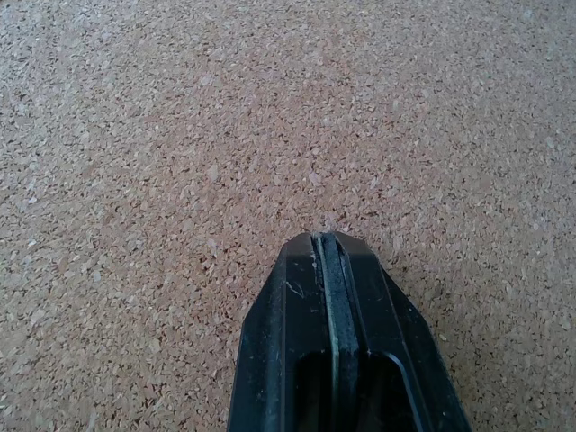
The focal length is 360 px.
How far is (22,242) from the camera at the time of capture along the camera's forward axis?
0.330 feet

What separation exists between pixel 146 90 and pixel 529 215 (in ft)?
0.446

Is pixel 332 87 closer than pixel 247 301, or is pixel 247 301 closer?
pixel 247 301

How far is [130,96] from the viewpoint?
0.122 metres

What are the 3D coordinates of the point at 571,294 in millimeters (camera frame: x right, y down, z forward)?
(84, 23, 104)

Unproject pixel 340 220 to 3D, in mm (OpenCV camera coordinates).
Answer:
(16, 1, 109)

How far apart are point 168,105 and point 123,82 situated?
0.020 metres

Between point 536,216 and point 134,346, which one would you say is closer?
point 134,346

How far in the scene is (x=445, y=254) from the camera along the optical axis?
4.22 inches

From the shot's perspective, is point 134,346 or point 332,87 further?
point 332,87

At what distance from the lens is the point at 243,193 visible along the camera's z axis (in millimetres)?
111

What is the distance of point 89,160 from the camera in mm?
112

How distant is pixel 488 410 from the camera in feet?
0.299

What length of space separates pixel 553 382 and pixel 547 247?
40 mm

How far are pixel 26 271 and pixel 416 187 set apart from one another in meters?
0.119

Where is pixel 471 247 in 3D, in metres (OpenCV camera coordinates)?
(0.056, 0.009, 0.108)

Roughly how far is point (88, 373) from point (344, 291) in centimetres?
6.9

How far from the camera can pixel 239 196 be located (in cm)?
11.0

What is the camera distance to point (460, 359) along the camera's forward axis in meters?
0.096

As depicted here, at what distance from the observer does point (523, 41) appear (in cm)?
14.4
